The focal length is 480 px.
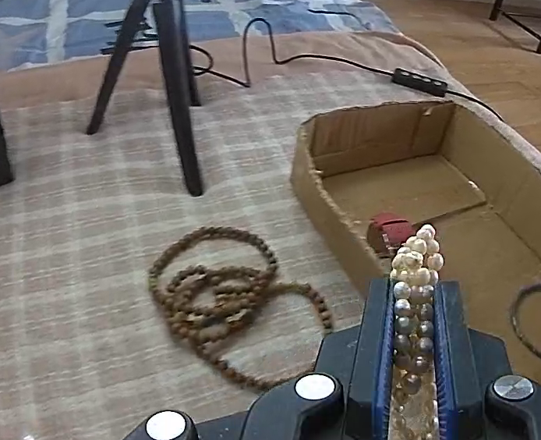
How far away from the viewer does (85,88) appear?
0.485 meters

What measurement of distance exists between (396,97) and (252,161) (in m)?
0.210

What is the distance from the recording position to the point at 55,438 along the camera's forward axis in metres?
0.238

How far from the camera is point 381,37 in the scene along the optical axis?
0.661m

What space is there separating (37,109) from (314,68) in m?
0.327

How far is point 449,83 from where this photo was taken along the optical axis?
1.872ft

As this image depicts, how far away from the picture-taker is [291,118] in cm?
47.6

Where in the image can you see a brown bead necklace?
(222, 296)

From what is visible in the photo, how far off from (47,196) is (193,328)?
17.6cm

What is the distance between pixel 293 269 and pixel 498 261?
0.161 metres

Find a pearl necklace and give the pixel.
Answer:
(419, 272)

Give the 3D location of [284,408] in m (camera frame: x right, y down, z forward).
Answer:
(0.001, 0.032, 0.079)

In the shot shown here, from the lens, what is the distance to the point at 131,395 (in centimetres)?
26.3

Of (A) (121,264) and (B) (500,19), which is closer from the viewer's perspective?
(A) (121,264)

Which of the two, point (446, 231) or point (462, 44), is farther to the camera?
point (462, 44)

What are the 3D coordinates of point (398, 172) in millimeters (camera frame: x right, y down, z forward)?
(113, -43, 415)

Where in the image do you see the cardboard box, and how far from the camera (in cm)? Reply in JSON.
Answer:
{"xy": [378, 124], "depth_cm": 39.4}

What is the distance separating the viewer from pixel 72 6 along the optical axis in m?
0.686

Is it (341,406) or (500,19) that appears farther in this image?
(500,19)

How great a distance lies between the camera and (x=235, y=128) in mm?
457
